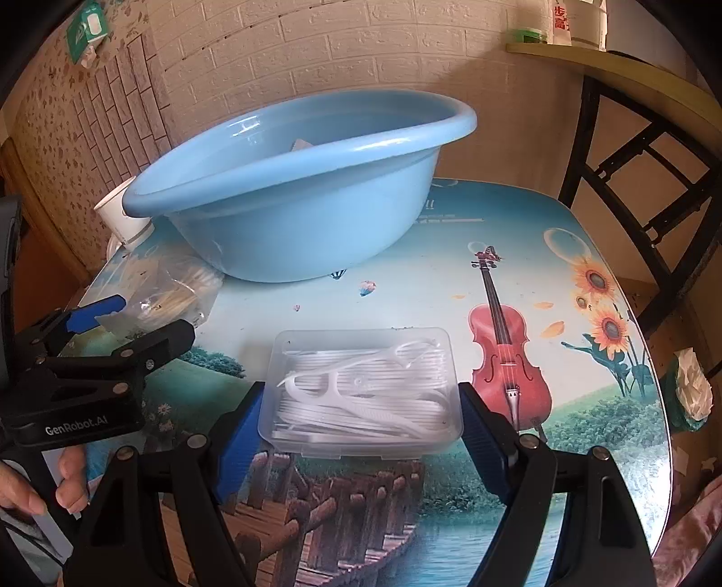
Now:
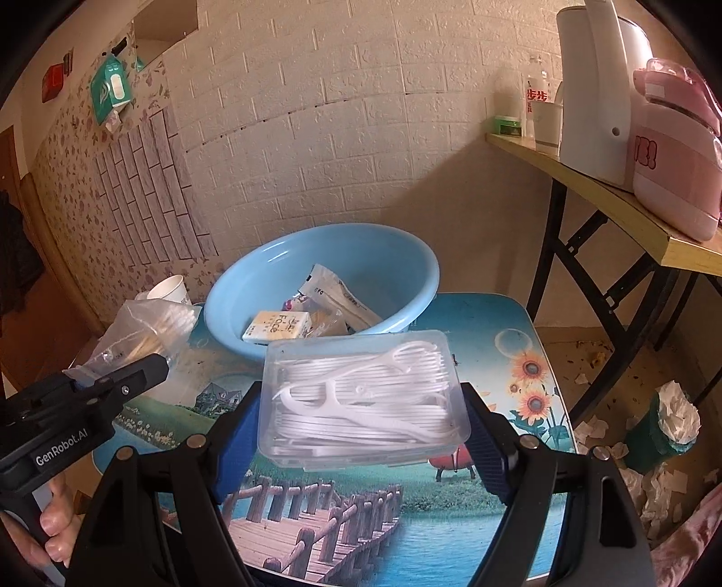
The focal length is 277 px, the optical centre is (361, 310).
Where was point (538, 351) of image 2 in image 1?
[598, 261]
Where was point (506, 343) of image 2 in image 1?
[559, 244]
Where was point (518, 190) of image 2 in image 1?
[540, 109]
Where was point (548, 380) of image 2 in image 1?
[618, 299]
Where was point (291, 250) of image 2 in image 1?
[266, 125]
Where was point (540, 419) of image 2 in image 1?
[621, 352]
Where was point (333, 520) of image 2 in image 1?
[292, 524]
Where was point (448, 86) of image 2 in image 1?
out of view
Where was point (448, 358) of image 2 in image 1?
moved
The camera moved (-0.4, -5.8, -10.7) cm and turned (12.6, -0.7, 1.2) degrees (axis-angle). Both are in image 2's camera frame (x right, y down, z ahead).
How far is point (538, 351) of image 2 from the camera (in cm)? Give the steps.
In image 1: (598, 261)
Lens distortion: too large to triangulate
Depth by eye ≈ 28.1 cm
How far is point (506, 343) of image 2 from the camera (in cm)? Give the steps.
In image 1: (559, 244)
Lens distortion: too large to triangulate
Depth by eye ≈ 30.0 cm
